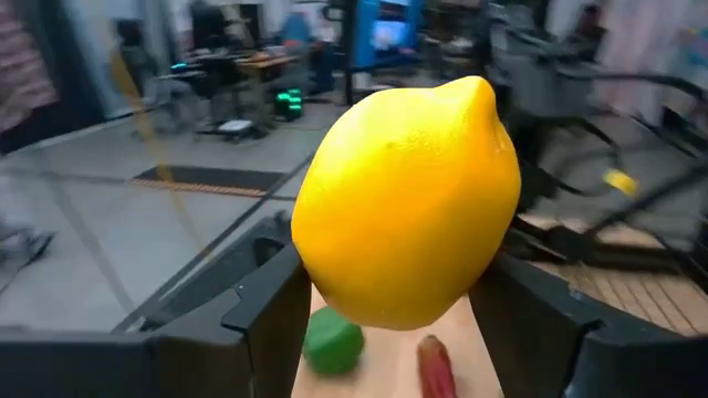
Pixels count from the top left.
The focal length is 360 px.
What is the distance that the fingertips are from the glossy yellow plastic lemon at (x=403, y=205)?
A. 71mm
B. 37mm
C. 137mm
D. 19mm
B.
